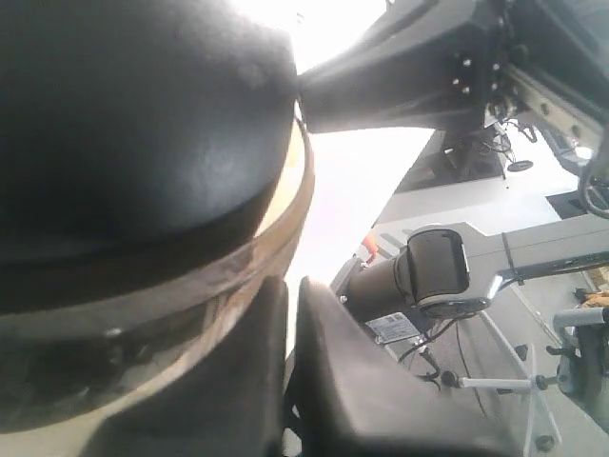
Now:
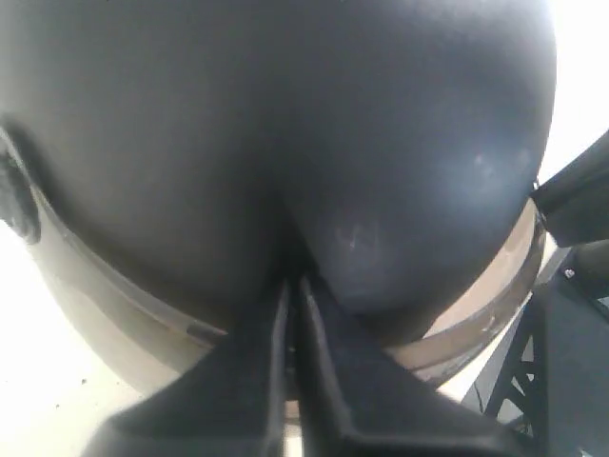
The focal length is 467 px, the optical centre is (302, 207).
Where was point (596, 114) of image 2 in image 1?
[367, 163]
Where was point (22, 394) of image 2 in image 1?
out of view
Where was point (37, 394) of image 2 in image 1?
out of view
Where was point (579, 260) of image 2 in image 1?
[350, 288]
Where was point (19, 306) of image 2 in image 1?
out of view
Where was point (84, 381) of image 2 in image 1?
out of view
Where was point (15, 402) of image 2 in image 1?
out of view
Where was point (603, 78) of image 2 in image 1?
[374, 134]
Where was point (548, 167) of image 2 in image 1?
[328, 204]
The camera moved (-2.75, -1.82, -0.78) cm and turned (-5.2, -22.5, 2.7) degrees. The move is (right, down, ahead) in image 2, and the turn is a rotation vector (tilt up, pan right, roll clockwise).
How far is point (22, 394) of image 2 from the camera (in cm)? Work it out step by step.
In image 1: out of view, so can't triangulate
Estimated depth ≈ 38.2 cm
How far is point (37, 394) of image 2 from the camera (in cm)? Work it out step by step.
In image 1: out of view, so can't triangulate
Estimated depth ≈ 38.5 cm
